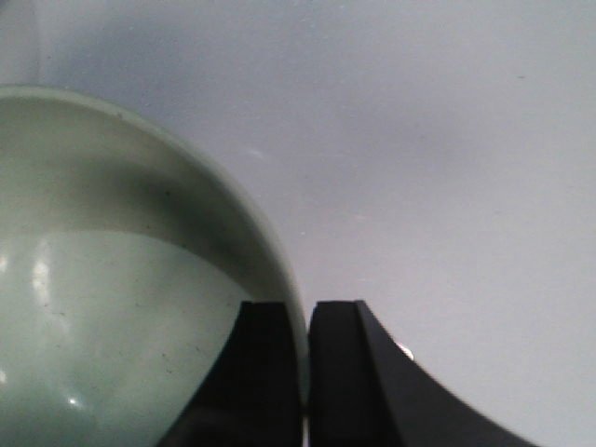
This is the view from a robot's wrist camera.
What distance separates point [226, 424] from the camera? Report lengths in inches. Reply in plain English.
The depth of point [226, 424] is 3 inches.
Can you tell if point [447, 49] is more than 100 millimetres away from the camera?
Yes
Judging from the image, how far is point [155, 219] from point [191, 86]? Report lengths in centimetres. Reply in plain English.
Going straight from point [155, 219] to point [191, 86] covers 7 centimetres.
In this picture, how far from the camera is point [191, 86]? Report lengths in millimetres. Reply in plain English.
From the viewpoint of this photo, point [191, 86] is 202 millimetres away.
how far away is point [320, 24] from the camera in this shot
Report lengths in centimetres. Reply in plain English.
The z-distance from the camera to point [320, 24] is 20 centimetres.
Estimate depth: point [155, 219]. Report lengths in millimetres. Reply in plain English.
Along the camera's viewing axis, point [155, 219] is 161 millimetres out.
